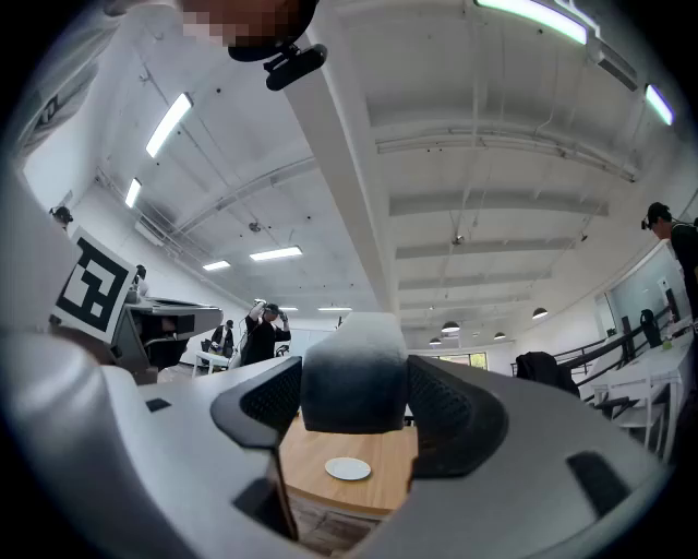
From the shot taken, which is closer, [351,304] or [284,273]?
[284,273]

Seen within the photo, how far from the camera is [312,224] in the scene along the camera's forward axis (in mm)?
3413

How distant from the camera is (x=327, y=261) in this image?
459.7 centimetres

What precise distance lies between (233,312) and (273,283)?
2.062 m

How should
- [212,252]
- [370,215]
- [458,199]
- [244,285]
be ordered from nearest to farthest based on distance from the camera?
[370,215] → [458,199] → [212,252] → [244,285]

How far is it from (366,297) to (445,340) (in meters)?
4.083

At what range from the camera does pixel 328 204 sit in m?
2.946

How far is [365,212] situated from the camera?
3.894 ft

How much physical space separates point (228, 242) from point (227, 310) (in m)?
2.976

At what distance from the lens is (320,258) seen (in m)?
4.485

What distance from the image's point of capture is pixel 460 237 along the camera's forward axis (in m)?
2.229

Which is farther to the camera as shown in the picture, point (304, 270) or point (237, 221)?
point (304, 270)

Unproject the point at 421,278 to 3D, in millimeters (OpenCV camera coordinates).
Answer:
(2168, 32, 4949)

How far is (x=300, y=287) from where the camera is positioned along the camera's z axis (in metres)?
6.230

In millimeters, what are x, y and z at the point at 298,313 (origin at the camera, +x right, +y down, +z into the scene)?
(-2458, 1641, 7249)

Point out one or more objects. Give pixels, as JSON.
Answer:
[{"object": "plate", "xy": [347, 471]}]

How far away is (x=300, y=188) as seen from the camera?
103.29 inches

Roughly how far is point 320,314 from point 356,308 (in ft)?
5.273
